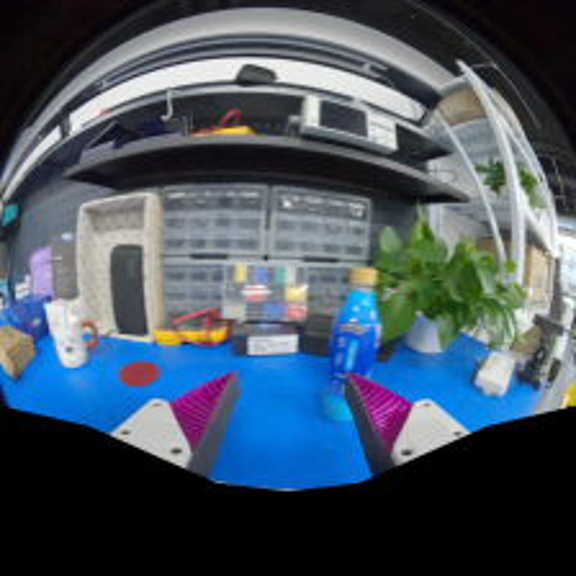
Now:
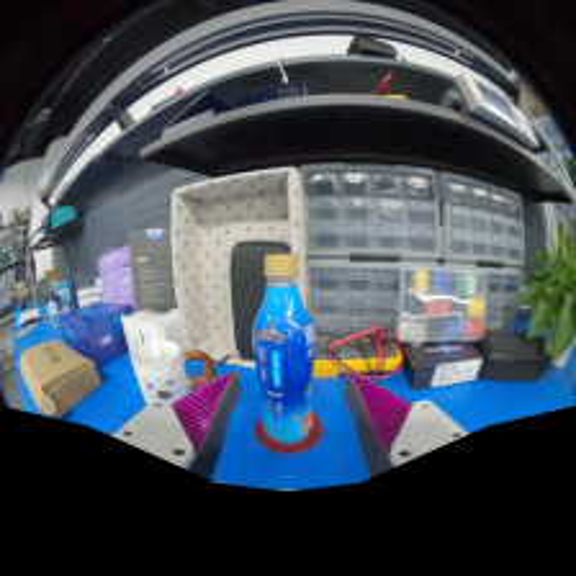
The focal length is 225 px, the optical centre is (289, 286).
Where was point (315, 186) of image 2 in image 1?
[170, 202]
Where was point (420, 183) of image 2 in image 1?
[251, 197]
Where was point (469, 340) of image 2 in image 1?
[291, 320]
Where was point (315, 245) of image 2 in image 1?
[167, 247]
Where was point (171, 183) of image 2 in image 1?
[83, 191]
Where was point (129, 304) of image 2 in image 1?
[49, 294]
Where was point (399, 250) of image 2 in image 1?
[228, 250]
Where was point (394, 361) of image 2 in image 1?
[219, 333]
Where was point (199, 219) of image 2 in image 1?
[95, 227]
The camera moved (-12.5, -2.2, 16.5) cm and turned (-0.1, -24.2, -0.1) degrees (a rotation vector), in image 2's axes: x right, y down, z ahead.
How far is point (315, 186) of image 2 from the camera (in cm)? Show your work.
In image 1: (170, 202)
Lens distortion: too large to triangulate
Depth ~ 39.6 cm
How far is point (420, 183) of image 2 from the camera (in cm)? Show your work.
In image 1: (251, 197)
Lens distortion: too large to triangulate
Depth ~ 34.1 cm
